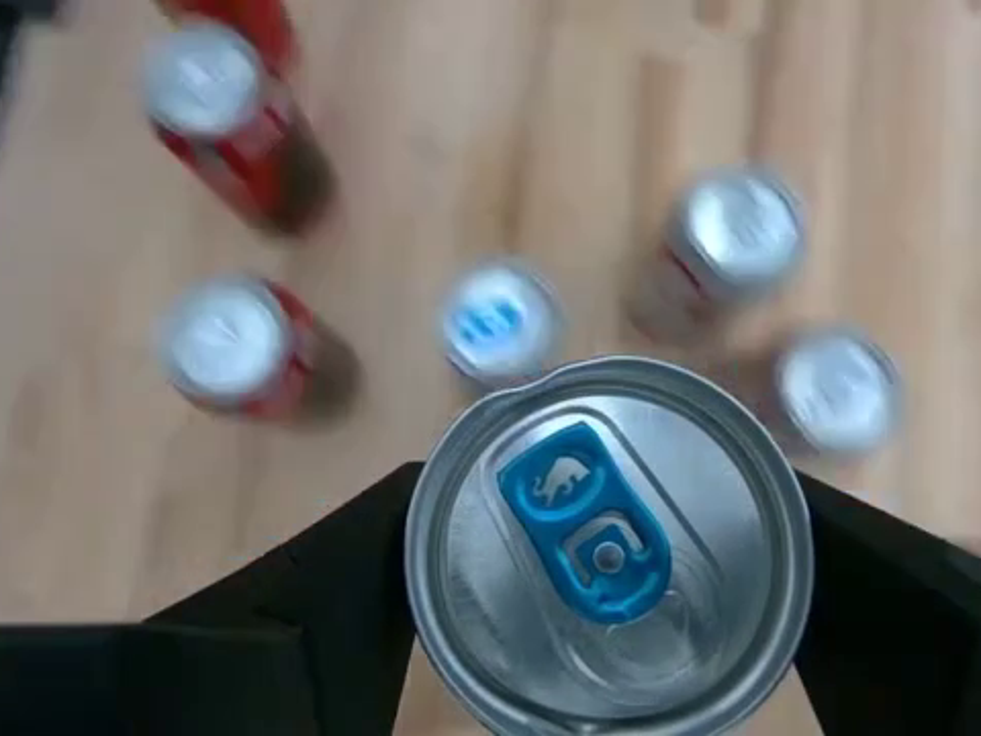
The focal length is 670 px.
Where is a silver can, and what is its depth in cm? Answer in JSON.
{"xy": [612, 553], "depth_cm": 8.5}
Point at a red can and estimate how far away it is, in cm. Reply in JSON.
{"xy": [229, 123], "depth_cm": 29.6}
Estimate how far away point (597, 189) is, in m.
0.43
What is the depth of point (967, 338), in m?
0.42
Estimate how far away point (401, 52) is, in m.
0.43
